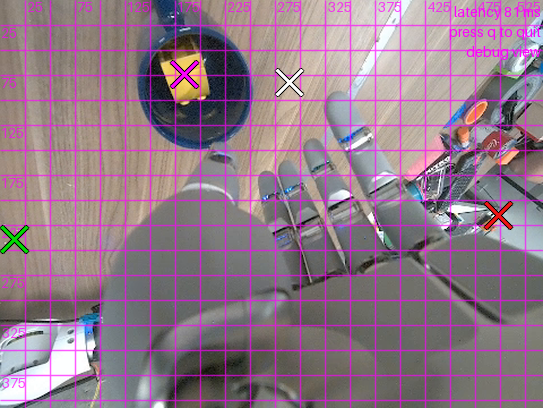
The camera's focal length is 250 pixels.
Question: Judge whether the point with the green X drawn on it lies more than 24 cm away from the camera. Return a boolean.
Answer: true

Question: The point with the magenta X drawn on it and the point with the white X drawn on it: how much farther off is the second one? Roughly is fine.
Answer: approximately 12 cm

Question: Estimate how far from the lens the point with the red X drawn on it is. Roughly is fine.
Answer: approximately 167 cm

